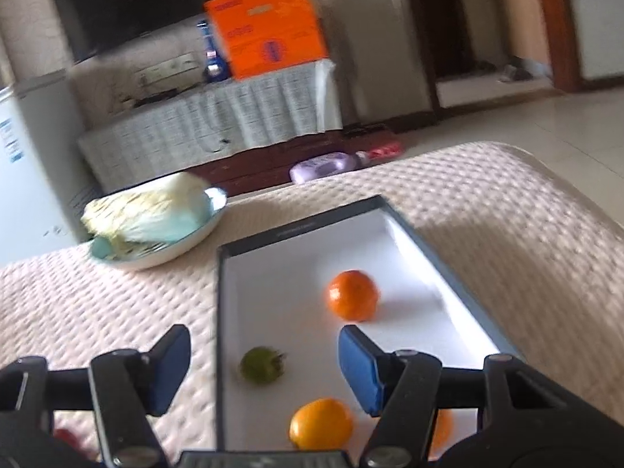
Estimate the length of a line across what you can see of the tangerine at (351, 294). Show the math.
Physical span ≈ 4.0 cm
Edges: (327, 290), (378, 300)
Span in the image = √((378 − 327)² + (300 − 290)²) = 52 px
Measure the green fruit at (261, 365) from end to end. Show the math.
Physical span ≈ 3.1 cm
Edges: (239, 364), (283, 366)
Span in the image = √((283 − 239)² + (366 − 364)²) = 44 px
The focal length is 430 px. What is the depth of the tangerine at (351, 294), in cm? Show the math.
Depth = focal length × physical span / span in the image = 430 × 4.0 / 52 = 33.1 cm
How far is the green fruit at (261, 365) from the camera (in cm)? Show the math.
Depth = focal length × physical span / span in the image = 430 × 3.1 / 44 = 30.3 cm
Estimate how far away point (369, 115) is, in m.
2.161
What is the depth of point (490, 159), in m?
0.507
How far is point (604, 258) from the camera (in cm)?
27.8
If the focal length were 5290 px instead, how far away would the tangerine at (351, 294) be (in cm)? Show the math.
Depth = focal length × physical span / span in the image = 5290 × 4.0 / 52 = 406.9 cm
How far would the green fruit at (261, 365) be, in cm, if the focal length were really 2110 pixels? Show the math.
Depth = focal length × physical span / span in the image = 2110 × 3.1 / 44 = 148.7 cm
